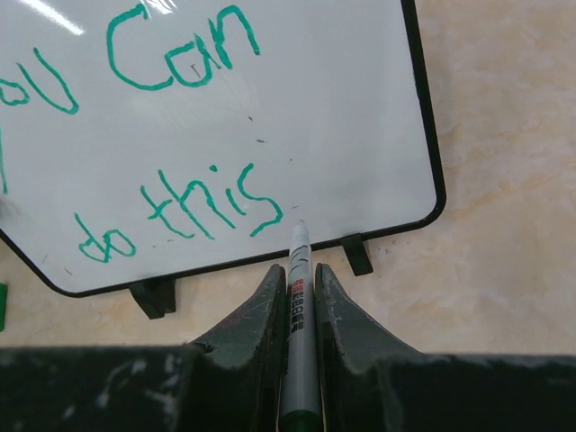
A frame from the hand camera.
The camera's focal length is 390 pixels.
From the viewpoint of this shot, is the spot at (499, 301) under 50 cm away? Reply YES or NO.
YES
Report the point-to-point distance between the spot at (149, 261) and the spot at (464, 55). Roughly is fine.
Estimated: 29 cm.
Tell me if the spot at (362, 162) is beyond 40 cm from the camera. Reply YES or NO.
NO
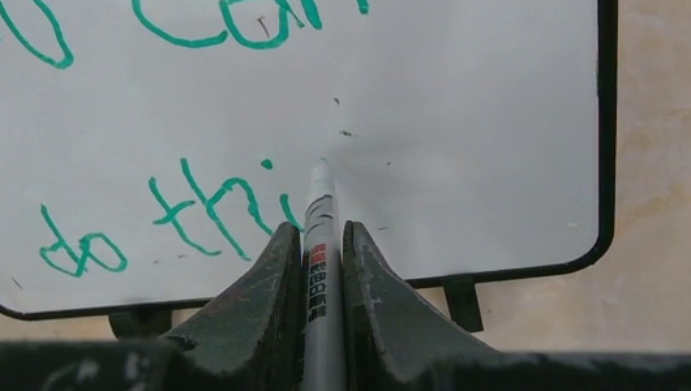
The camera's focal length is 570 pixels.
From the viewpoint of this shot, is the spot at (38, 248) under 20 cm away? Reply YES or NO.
NO
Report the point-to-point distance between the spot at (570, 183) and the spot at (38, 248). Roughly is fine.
Estimated: 23 cm.
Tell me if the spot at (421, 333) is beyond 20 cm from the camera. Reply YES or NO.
NO
